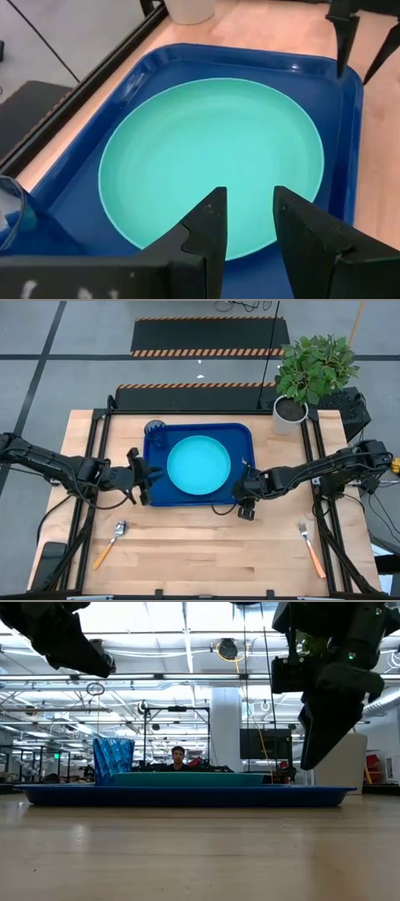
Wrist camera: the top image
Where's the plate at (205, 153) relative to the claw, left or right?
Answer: left
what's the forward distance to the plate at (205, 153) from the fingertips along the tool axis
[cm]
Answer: approx. 23.6 centimeters
